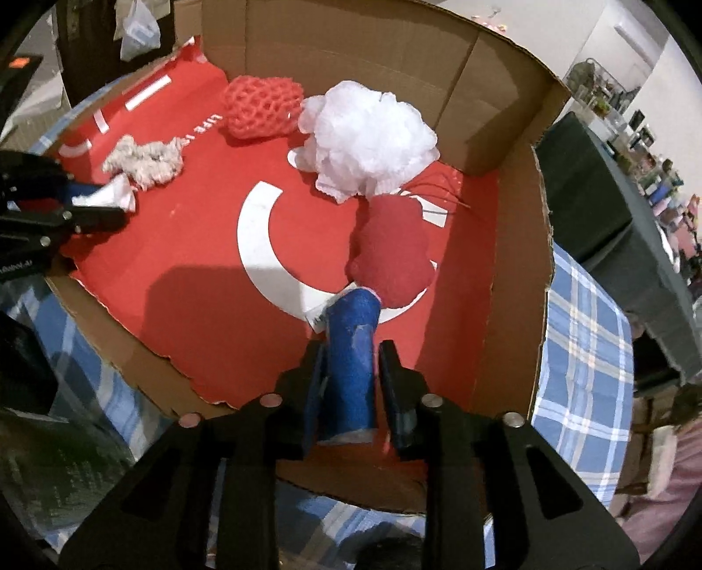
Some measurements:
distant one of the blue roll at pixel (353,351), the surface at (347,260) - The surface at (347,260)
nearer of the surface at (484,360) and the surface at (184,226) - The surface at (484,360)
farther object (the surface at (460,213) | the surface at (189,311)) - The surface at (460,213)
